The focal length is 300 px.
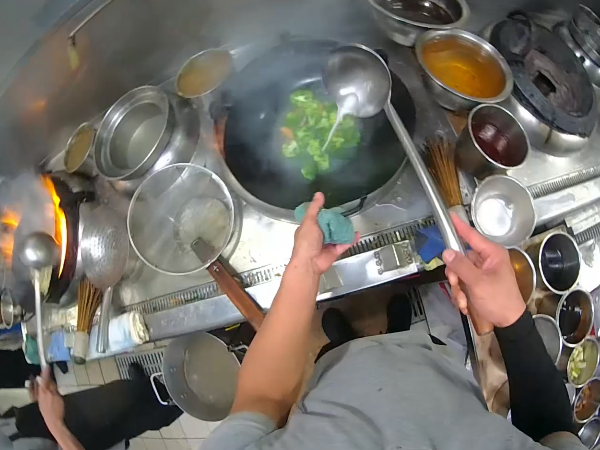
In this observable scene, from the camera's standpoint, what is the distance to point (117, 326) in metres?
0.69

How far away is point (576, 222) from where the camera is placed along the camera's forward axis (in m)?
0.74

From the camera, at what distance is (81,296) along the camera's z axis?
77.8 cm

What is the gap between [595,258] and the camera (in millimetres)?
975

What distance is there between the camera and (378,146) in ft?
2.19

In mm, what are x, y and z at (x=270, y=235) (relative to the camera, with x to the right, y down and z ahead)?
(-81, 28, 796)

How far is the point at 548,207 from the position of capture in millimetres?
621

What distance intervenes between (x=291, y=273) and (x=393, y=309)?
1.09 metres

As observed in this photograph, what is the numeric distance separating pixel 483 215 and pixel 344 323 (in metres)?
0.96

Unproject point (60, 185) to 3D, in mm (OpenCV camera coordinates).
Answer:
(-915, -168, 849)

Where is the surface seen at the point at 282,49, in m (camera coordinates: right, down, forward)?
(-0.055, -0.474, 0.700)

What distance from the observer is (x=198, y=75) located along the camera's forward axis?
0.82 meters

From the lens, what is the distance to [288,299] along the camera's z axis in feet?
1.47

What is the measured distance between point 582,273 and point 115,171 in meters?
2.05

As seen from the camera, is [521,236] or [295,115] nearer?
[521,236]

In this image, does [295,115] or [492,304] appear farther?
[295,115]

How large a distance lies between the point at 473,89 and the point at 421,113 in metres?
0.18

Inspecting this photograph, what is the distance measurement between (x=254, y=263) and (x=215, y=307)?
0.520 feet

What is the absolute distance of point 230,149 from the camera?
27.14 inches

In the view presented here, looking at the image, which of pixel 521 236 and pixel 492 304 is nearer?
pixel 492 304

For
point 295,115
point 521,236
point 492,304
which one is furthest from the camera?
point 295,115

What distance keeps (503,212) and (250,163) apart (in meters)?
0.65

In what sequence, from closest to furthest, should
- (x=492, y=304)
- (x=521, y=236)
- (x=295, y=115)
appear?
(x=492, y=304), (x=521, y=236), (x=295, y=115)
